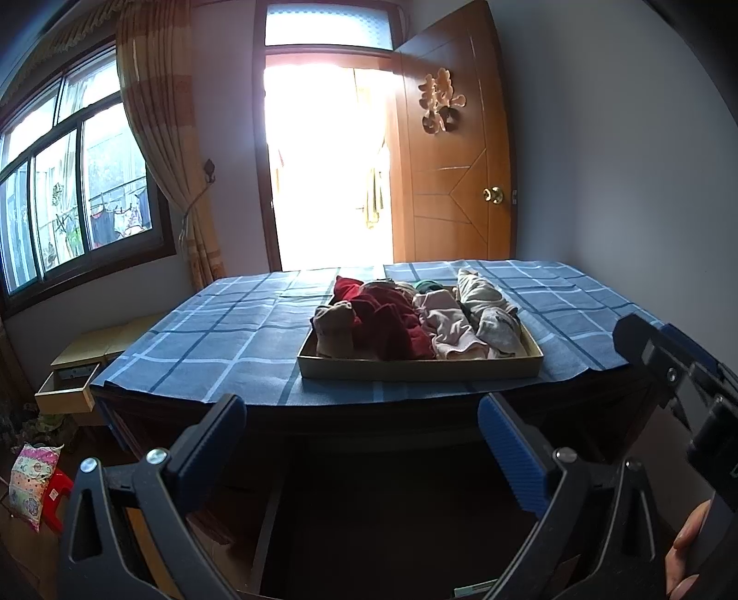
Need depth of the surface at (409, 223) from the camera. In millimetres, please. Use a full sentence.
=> Looking through the camera, the surface at (409, 223) is about 1521 millimetres away.
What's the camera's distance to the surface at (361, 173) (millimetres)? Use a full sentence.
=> The surface at (361, 173) appears at a camera distance of 2775 millimetres.
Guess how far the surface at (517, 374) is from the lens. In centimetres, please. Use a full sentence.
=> In this image, the depth of the surface at (517, 374) is roughly 29.9 centimetres.
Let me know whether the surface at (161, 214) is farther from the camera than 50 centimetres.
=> yes
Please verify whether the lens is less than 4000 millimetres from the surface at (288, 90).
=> yes
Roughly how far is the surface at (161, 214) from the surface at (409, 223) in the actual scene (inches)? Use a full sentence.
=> The vector from the surface at (161, 214) to the surface at (409, 223) has a length of 53.5 inches.
